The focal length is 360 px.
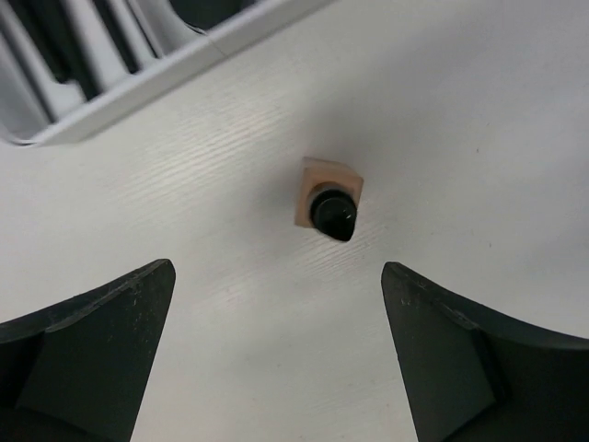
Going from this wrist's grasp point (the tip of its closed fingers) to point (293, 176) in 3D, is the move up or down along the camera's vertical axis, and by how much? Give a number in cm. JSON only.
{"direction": "up", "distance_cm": 5.1}

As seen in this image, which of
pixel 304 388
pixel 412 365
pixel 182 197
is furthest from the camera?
pixel 304 388

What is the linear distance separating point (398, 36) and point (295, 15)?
6.4 cm

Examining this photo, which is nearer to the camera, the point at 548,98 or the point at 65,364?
the point at 65,364

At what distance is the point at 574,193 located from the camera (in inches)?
9.63

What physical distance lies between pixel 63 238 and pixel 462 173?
286mm

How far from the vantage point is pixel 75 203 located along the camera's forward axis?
25.2cm

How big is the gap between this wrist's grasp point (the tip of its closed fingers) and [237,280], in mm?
124

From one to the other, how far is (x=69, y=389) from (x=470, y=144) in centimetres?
24.8

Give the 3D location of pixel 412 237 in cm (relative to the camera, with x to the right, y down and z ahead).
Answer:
(8.7, 0.7, 25.5)

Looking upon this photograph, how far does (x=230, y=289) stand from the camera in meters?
0.269

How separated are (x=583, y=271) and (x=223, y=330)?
0.272 meters

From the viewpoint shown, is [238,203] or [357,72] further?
[238,203]

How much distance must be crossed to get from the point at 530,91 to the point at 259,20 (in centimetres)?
17.5

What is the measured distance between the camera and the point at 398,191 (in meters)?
0.247

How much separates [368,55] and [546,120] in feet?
0.407

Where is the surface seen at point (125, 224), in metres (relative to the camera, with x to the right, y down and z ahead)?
(-0.118, -0.002, 0.256)

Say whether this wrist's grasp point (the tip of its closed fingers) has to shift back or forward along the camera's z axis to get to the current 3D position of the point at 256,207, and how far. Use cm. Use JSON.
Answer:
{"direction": "forward", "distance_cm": 10.2}

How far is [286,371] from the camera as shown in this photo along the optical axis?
0.945 ft

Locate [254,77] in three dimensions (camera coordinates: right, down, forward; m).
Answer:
(-0.023, -0.095, 0.228)

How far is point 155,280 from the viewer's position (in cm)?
13.2

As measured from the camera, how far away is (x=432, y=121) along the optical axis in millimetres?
233

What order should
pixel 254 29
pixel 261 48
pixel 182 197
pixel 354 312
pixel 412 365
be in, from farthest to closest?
pixel 354 312, pixel 182 197, pixel 261 48, pixel 254 29, pixel 412 365

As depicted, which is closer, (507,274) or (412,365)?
(412,365)

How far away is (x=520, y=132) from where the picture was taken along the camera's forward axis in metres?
0.234

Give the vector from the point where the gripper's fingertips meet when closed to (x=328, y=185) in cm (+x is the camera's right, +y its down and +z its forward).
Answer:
(2.3, -3.6, 2.1)

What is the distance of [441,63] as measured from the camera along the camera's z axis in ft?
0.733
